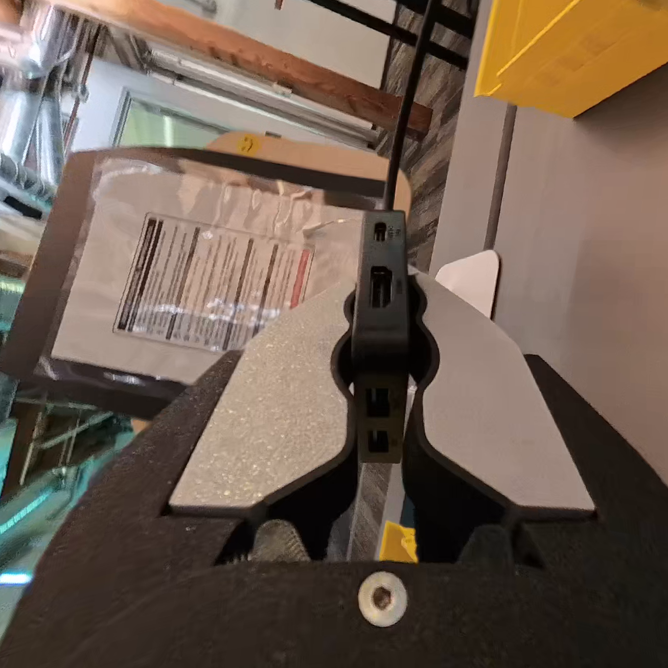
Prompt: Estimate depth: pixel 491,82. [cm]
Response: 35.2 cm.

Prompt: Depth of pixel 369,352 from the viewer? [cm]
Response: 9.5 cm.

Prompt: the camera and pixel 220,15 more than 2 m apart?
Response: Yes.

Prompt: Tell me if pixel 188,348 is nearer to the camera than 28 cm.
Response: No.

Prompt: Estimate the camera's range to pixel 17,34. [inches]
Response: 108.8 in.

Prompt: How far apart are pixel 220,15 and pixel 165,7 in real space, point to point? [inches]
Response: 95.3 in.

